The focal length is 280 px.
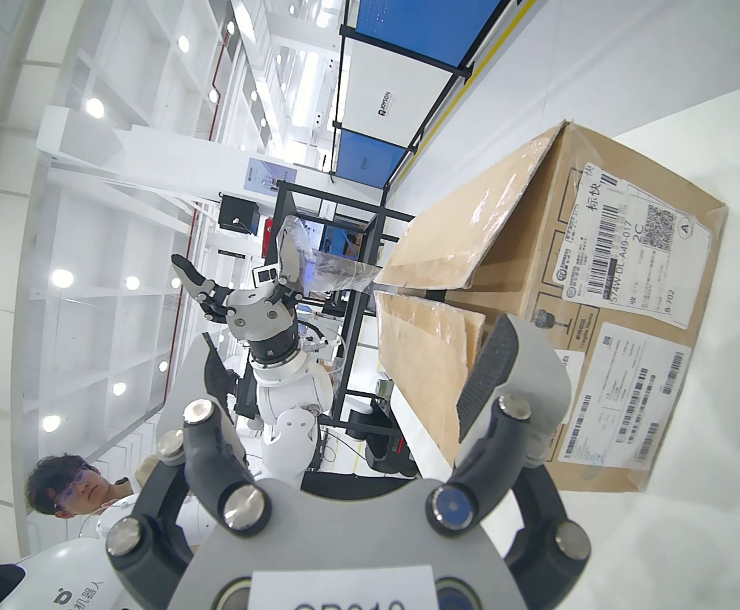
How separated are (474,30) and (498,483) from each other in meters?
2.890

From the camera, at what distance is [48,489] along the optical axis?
37.48 inches

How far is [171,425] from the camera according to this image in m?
0.080

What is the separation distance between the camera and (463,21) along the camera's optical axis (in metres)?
1.785

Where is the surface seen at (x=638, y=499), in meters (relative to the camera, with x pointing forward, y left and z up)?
(0.210, -0.233, -0.152)

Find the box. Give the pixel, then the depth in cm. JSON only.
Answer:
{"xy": [578, 301], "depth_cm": 17.4}

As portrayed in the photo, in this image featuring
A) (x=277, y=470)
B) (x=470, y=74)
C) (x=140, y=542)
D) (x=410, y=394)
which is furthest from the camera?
(x=470, y=74)

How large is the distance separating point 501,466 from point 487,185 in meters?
0.215

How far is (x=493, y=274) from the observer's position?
20.6 centimetres

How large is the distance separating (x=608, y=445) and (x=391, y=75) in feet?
10.510

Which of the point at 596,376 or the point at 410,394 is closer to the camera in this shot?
the point at 596,376

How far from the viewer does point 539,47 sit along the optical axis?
4.348 ft

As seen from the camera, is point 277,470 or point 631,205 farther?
point 277,470

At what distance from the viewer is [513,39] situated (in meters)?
1.585

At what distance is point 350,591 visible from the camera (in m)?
0.052

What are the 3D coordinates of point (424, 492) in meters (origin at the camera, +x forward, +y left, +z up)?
(0.061, -0.015, -0.039)

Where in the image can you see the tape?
(328,268)

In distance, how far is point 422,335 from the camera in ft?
0.886
